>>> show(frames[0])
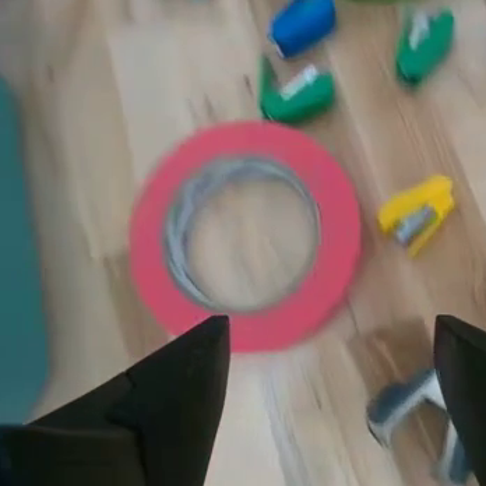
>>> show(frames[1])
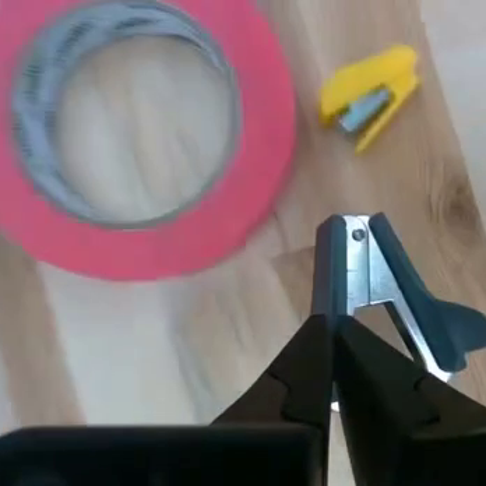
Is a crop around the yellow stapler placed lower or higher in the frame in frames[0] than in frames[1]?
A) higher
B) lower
B)
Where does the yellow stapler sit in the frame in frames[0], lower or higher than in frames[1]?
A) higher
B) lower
B)
